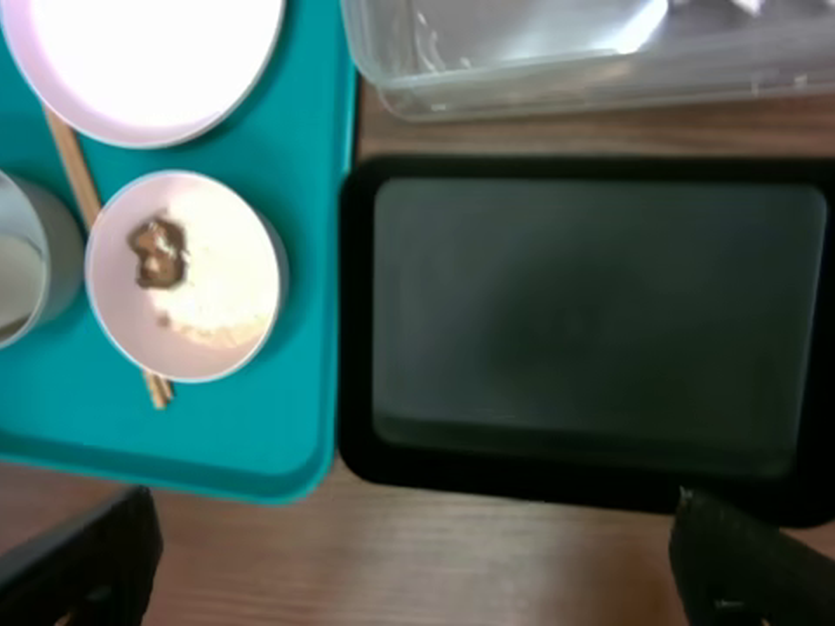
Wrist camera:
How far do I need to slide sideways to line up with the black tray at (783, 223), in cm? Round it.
right by 20
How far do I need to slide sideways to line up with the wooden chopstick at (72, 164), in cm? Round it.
left by 22
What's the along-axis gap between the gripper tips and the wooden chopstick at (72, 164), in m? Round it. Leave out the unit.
0.30
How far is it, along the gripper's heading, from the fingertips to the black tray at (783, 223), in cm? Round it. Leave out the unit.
22
